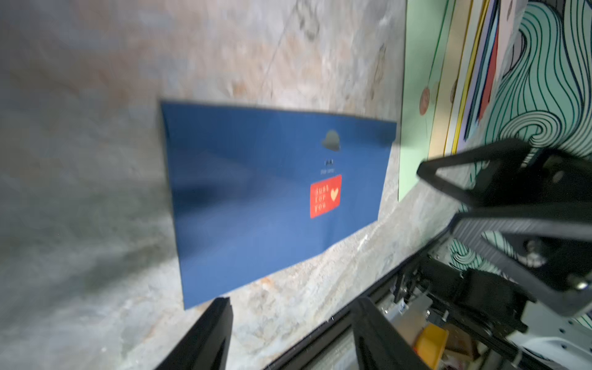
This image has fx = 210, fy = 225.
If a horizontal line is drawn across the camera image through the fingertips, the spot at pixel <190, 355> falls below it.
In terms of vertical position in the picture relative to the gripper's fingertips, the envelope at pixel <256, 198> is further up.
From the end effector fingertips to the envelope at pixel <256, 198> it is 6.4 cm.
